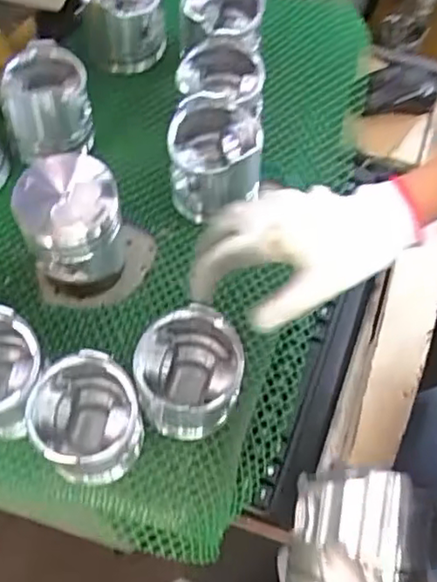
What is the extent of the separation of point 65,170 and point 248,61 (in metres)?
0.252

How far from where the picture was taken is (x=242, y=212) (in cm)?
48.2

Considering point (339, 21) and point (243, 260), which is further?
point (339, 21)

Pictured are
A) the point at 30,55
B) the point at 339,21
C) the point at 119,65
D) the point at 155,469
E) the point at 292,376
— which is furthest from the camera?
the point at 339,21

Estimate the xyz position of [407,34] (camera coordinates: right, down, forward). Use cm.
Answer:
(37.3, -50.6, 138.2)

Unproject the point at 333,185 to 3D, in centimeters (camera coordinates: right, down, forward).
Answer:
(12.8, -11.6, 75.2)

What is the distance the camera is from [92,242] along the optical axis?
1.836 feet

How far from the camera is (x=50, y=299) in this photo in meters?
0.633

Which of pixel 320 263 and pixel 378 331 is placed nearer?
pixel 320 263

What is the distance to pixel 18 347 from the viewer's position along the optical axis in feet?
1.835

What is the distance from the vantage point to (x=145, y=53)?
76.7 centimetres

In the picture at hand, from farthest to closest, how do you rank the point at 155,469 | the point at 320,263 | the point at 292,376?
the point at 292,376 > the point at 155,469 > the point at 320,263

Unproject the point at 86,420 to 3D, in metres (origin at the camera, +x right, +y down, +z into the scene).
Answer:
(-0.116, 0.115, 0.537)

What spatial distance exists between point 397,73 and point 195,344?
473 millimetres

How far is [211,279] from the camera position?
0.475m

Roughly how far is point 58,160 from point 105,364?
0.633ft

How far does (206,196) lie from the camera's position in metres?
0.624

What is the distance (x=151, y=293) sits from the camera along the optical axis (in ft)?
2.026

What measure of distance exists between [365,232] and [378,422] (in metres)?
0.267

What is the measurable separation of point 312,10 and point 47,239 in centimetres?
55.1

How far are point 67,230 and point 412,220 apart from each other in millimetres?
273

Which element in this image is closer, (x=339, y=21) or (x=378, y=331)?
(x=378, y=331)

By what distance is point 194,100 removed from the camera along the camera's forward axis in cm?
62.1
